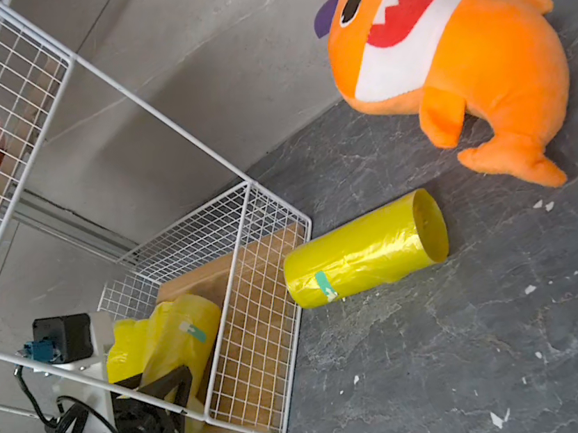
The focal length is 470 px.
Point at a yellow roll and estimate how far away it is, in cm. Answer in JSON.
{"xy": [392, 241], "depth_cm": 32.4}
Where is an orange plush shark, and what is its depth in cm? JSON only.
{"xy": [444, 47], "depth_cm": 31.6}
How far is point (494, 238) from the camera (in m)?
0.314
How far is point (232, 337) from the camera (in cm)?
47.8
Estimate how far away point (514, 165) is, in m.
0.284
